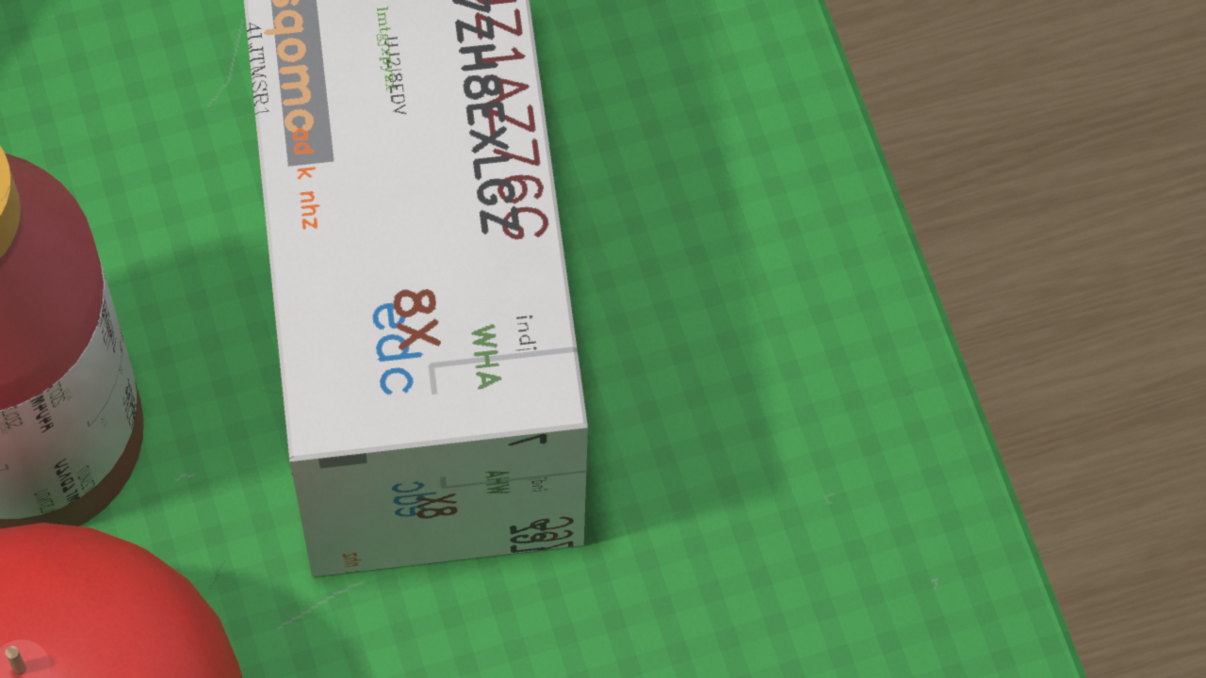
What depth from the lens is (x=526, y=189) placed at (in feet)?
2.257

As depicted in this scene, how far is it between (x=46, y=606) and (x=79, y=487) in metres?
0.069

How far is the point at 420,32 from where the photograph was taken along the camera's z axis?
70.2 centimetres

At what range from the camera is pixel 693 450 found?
2.435 feet

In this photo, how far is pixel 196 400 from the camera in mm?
745

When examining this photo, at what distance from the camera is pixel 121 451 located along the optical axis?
0.722 metres

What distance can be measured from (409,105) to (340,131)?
15 mm

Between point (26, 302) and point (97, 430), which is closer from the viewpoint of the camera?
point (26, 302)

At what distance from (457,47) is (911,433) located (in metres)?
0.136

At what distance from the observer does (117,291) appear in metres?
0.755

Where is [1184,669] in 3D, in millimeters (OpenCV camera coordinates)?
(285, 162, 1646)

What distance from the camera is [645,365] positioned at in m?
0.750

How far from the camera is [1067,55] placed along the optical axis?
177.9 centimetres

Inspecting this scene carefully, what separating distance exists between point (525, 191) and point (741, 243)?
3.50 inches

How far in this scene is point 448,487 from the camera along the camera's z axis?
68.9 cm

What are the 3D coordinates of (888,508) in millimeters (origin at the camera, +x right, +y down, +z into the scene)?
(63, 37, 738)

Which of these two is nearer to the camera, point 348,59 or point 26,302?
point 26,302

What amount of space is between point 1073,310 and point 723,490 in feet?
3.302

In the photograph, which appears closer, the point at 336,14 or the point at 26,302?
the point at 26,302

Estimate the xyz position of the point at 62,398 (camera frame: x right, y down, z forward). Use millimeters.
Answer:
(-109, 12, 674)
